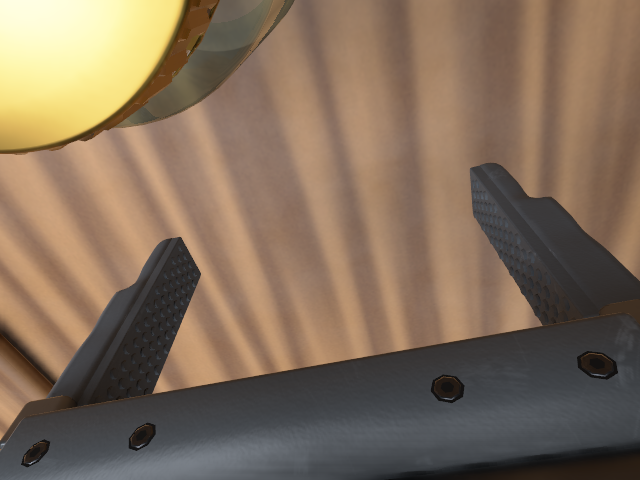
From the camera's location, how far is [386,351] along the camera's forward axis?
303 millimetres

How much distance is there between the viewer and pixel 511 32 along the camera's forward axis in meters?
0.184

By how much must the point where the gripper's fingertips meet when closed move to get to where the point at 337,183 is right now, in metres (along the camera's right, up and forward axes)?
(0.008, 0.026, 0.072)

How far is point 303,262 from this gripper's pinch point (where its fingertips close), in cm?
10.6

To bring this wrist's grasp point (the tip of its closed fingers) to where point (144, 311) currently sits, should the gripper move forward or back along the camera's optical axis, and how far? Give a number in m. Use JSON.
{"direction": "back", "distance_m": 0.030}

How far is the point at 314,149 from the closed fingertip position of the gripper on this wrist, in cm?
7.5

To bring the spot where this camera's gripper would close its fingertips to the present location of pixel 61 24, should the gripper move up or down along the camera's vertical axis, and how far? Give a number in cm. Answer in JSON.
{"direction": "up", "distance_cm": 2.1}

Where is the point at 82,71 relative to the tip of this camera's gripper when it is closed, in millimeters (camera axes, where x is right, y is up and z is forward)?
(-33, 17, -101)

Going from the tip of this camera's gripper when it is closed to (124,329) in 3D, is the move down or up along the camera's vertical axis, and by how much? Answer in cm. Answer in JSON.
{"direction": "down", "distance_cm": 3.2}

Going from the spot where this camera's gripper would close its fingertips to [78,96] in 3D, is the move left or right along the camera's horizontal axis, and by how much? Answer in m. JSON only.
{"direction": "left", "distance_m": 0.035}

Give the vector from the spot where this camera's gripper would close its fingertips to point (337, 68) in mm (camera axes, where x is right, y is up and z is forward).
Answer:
(7, 77, 39)

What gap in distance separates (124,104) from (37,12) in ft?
0.045

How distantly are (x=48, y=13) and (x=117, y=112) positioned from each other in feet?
0.043

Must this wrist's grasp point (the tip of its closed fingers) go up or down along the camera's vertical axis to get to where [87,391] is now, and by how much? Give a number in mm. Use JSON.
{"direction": "down", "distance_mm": 43}

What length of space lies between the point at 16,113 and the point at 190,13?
0.094 feet

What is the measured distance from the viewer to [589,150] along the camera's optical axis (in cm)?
21.5

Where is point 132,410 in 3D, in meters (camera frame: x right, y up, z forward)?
(-0.034, -0.031, 0.072)

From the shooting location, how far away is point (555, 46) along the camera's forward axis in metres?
0.187

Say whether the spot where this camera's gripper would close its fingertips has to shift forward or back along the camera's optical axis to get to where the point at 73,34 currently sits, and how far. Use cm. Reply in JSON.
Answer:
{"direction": "back", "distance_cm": 10.4}

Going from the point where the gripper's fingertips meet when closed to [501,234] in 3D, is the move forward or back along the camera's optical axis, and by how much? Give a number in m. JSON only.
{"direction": "back", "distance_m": 0.035}
